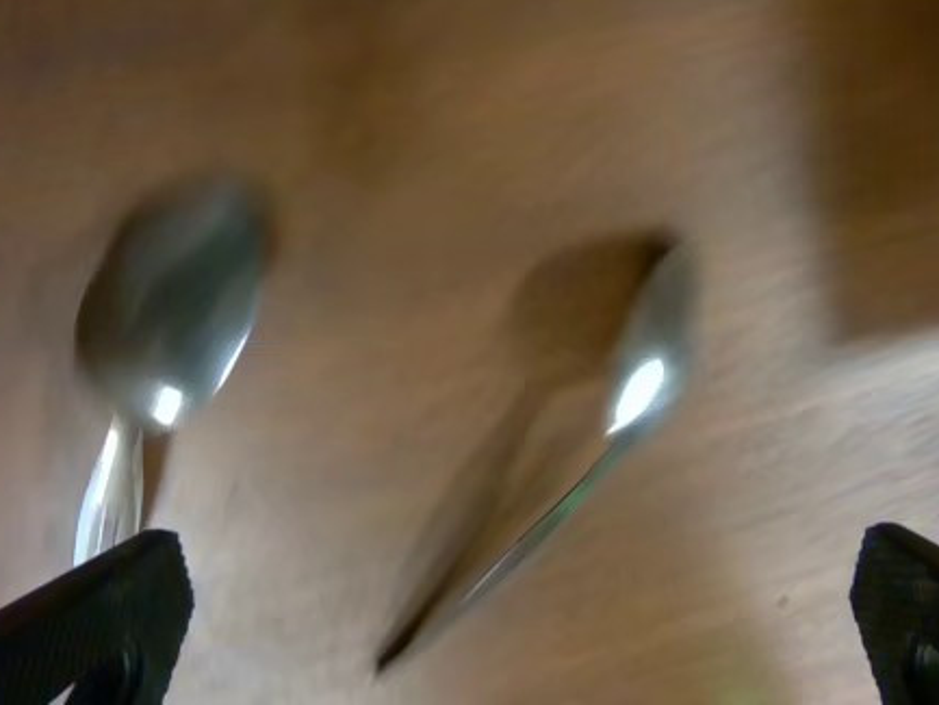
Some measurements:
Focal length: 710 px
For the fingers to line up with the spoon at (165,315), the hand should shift 0.065 meters left.
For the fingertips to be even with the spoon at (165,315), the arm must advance 0.043 meters.
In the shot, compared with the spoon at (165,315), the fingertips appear lower.
